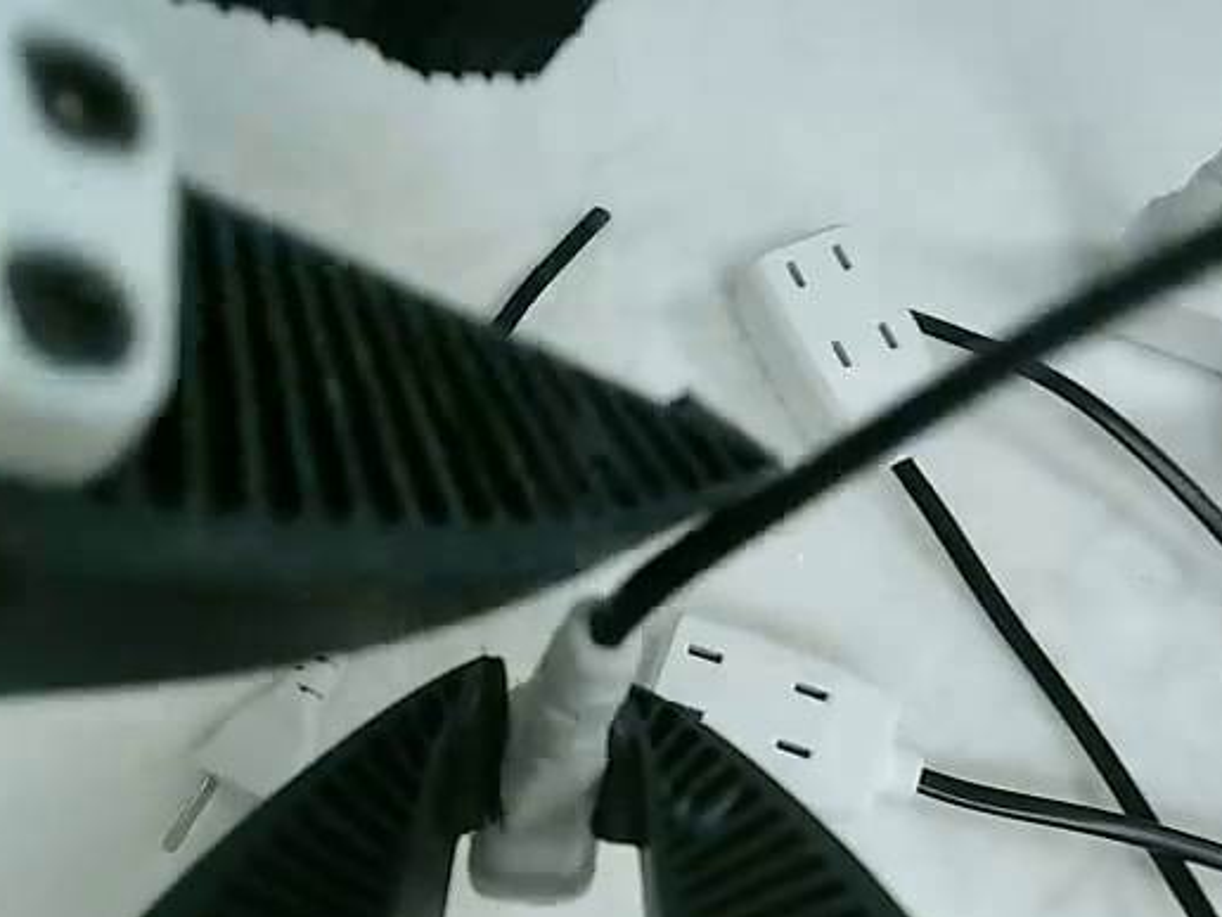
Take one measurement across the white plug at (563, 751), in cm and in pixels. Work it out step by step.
Real size ≈ 1.2 cm
Endpoints: (507, 739), (604, 760)
Size in pixels = sqrt((604 - 507)^2 + (760 - 739)^2) = 99 px
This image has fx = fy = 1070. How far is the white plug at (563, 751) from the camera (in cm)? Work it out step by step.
Distance from the camera = focal length * real size / size in pixels = 1070 * 1.2 / 99 = 13.0 cm
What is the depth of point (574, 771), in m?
0.121
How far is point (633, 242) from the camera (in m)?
0.288
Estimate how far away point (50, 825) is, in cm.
22.5
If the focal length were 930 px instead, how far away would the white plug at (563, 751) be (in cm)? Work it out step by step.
Distance from the camera = focal length * real size / size in pixels = 930 * 1.2 / 99 = 11.3 cm
